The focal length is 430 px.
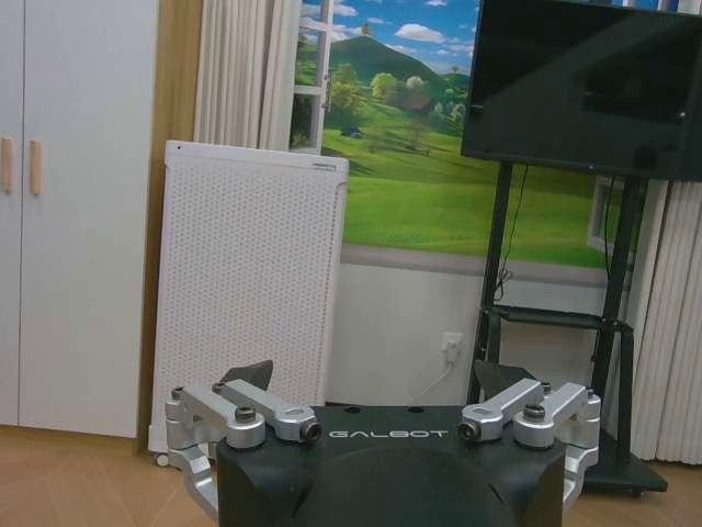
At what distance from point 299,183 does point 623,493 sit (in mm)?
1597

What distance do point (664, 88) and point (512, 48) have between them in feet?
1.88

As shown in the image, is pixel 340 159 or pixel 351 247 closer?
pixel 340 159

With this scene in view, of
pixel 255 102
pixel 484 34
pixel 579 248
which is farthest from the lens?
pixel 579 248

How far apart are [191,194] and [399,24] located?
3.685 feet

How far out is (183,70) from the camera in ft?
5.00

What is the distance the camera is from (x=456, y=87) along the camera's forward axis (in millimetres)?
1781

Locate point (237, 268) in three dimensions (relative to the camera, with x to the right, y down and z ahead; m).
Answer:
(-0.359, -0.005, 1.355)

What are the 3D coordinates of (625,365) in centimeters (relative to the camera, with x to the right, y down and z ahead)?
(104.3, 36.1, 163.2)

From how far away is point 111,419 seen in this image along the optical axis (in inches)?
57.07

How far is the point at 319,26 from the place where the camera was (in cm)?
176.5

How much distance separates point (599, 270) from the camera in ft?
6.09

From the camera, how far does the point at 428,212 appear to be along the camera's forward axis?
6.047 feet

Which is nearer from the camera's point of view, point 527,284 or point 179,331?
point 179,331

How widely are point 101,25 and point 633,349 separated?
214.6 cm

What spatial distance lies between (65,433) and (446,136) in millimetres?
1809

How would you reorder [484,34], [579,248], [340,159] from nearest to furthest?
[340,159] → [484,34] → [579,248]

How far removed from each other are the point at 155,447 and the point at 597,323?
1.65m

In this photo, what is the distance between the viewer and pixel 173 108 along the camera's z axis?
147.7 centimetres

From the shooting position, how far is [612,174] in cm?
157.9

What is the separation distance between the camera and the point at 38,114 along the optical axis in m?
1.33

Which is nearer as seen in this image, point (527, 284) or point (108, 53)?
point (108, 53)

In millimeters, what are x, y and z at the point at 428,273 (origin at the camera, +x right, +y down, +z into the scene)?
(331, 17, 1876)
